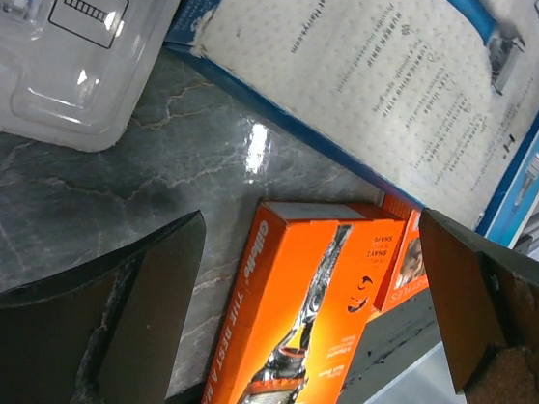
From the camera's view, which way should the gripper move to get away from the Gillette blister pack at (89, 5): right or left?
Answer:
right
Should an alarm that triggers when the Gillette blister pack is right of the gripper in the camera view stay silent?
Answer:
yes
